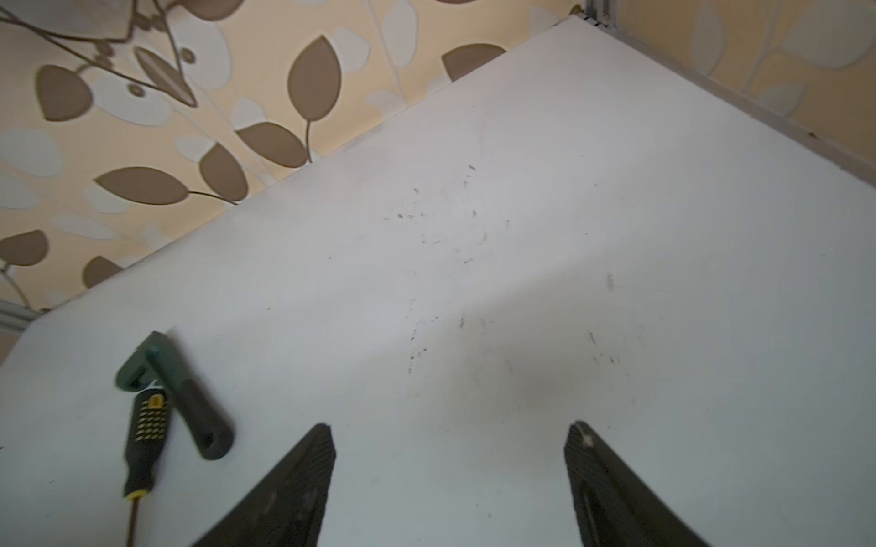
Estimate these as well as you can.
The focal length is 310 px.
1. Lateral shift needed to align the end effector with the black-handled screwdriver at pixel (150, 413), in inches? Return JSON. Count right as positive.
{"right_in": -11.6}
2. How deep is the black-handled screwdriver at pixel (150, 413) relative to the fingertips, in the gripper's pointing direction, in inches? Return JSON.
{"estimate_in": 6.0}
